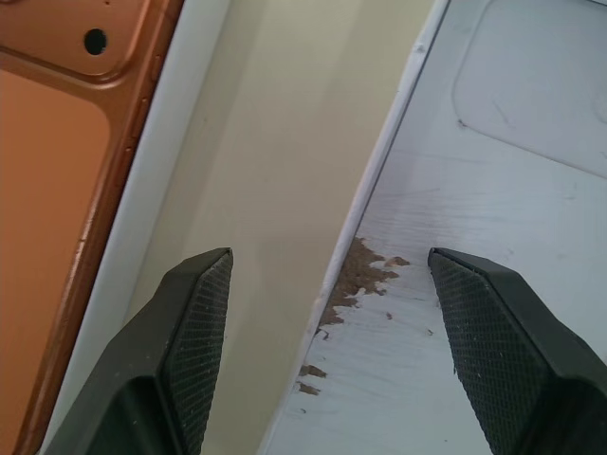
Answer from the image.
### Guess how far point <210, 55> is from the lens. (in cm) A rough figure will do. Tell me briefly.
The z-distance from the camera to point <210, 55> is 11 centimeters.

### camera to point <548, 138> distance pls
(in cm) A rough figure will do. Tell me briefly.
The depth of point <548, 138> is 10 centimeters.

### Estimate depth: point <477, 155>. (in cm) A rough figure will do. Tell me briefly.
The image puts point <477, 155> at a depth of 10 centimeters.

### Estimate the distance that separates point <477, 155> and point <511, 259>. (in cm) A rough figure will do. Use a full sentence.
The vector from point <477, 155> to point <511, 259> has a length of 3 centimeters.

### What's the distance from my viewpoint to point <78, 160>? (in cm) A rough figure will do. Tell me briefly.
Point <78, 160> sits 9 centimeters from the camera.

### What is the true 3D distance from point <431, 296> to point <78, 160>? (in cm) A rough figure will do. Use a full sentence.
The real-world distance between point <431, 296> and point <78, 160> is approximately 10 centimeters.

